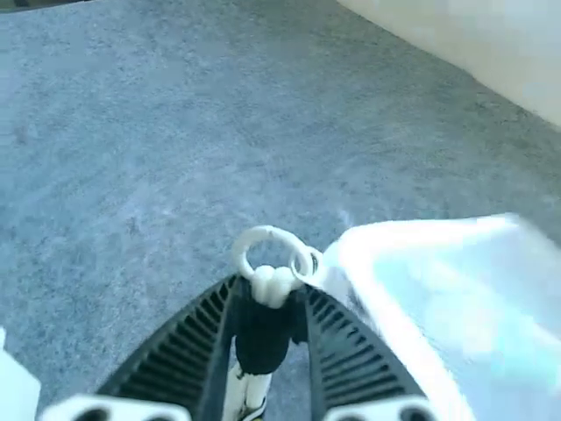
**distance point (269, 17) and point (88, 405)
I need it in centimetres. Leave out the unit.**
55.9

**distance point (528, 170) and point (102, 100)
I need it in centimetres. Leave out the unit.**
39.7

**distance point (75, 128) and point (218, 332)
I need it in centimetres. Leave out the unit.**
29.2

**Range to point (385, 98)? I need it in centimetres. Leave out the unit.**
43.2

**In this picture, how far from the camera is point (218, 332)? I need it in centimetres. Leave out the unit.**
10.4

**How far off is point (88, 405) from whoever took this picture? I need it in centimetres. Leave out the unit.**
7.0

